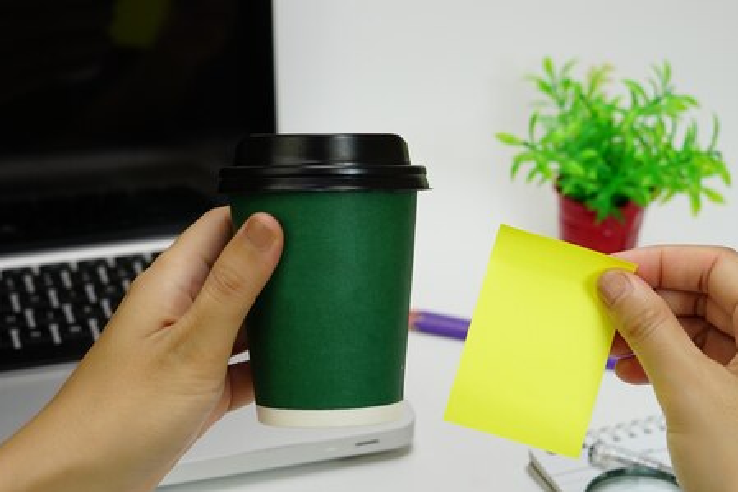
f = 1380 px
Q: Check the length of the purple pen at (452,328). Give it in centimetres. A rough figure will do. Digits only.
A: 13
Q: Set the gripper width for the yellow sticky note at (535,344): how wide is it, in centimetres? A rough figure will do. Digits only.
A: 6
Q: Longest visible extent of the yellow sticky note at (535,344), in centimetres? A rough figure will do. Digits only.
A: 9
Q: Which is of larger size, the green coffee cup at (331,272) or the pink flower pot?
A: green coffee cup
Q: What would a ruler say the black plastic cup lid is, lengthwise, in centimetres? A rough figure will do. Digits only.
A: 8
